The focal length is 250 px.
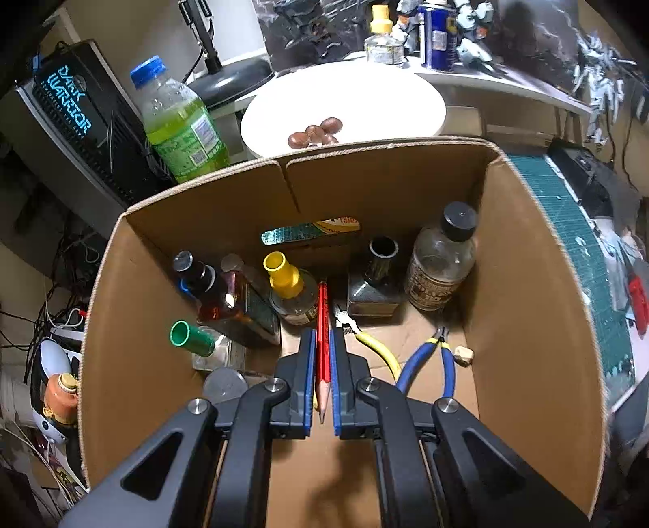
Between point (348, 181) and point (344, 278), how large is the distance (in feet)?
0.380

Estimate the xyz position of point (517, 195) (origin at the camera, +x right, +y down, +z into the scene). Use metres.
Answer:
(0.108, -0.043, 0.105)

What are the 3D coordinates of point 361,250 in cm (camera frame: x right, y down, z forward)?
(3.2, -1.9, 21.2)

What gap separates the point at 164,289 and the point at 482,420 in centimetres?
30.3

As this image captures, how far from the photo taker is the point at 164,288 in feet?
0.600

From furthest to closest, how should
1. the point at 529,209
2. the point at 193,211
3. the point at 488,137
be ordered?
1. the point at 488,137
2. the point at 193,211
3. the point at 529,209

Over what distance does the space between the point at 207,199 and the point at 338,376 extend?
5.16 inches

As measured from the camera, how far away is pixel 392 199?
0.531 ft

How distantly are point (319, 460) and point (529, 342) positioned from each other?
191 millimetres

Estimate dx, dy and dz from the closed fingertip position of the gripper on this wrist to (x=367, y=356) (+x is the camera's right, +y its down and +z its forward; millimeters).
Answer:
(39, 40, 83)

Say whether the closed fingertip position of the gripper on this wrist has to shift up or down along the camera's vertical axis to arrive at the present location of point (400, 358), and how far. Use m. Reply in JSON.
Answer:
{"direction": "down", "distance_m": 0.042}

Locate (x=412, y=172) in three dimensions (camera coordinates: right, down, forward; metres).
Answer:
(0.055, -0.062, 0.142)

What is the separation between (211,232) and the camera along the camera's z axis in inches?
6.75

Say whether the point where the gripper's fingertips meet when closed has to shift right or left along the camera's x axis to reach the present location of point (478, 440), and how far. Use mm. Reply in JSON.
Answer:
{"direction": "right", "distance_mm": 44}

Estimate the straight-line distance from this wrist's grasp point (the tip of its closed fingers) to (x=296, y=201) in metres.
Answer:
0.087

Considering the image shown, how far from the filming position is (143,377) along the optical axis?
0.449ft

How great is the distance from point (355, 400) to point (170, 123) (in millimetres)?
230

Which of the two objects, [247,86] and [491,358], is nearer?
[491,358]

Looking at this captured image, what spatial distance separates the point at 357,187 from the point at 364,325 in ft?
0.420

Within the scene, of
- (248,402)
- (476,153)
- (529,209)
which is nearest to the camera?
(248,402)

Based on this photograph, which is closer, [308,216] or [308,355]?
[308,355]

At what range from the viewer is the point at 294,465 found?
0.581 feet

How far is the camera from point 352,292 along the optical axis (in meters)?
0.204

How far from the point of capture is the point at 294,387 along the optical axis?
8.1 cm

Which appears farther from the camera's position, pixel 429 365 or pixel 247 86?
pixel 247 86

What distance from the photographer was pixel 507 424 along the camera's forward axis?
119 millimetres

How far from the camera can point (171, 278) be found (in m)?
0.195
